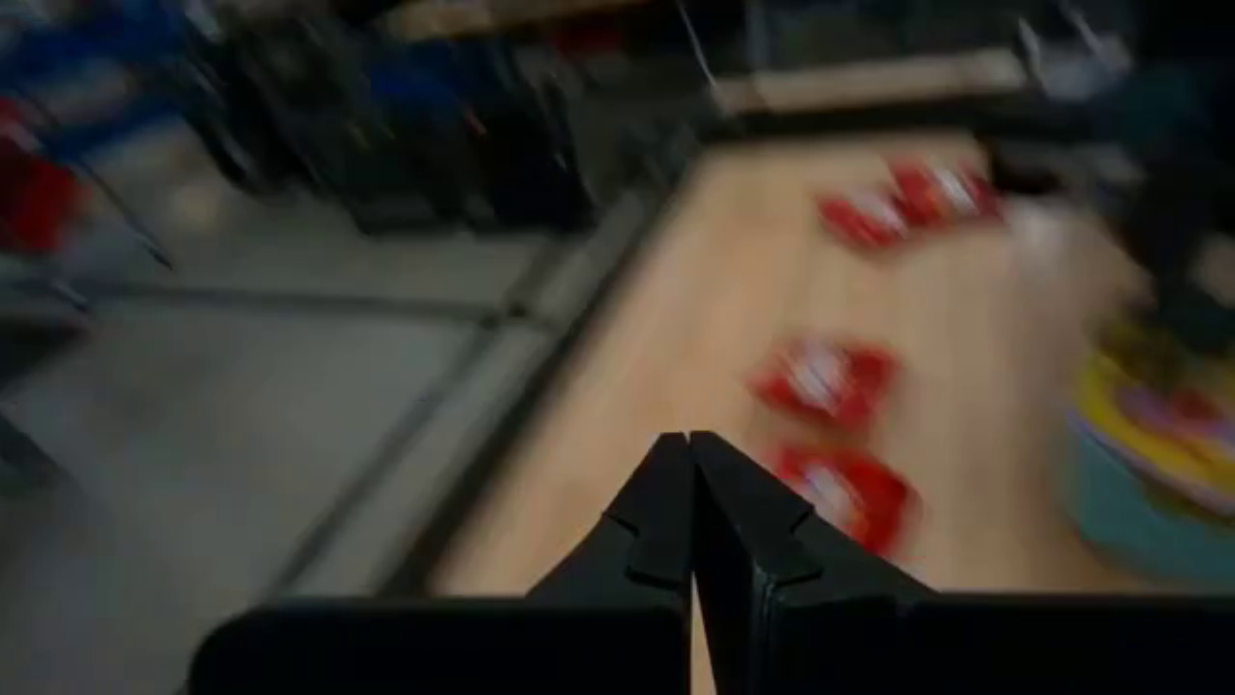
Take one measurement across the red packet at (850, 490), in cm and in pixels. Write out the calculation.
Real span ≈ 6.2 cm
Opposite edges: (788, 446), (902, 526)
Span in pixels = √((902 - 788)² + (526 - 446)²) = 139 px
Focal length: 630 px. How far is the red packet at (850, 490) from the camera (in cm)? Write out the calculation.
Distance from the camera = focal length · real span / span in pixels = 630 · 6.2 / 139 = 28.1 cm
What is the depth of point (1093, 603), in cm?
3.5
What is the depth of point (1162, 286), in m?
0.20
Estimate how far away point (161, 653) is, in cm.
133.5
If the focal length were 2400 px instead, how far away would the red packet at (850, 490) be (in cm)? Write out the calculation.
Distance from the camera = focal length · real span / span in pixels = 2400 · 6.2 / 139 = 107.1 cm
